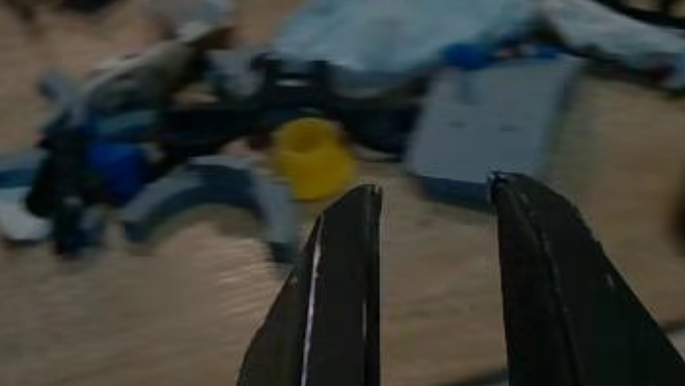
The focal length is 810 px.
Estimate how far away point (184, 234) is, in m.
0.29
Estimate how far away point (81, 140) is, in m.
0.31
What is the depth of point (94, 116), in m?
0.34
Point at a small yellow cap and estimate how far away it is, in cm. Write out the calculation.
Position in the image: (312, 157)
Edge pixels: (282, 174), (341, 144)
Size in pixels = sqrt((341 - 282)^2 + (174 - 144)^2) = 66 px
Real size ≈ 2.5 cm
Depth = focal length * real size / size in pixels = 810 * 2.5 / 66 = 30.7 cm
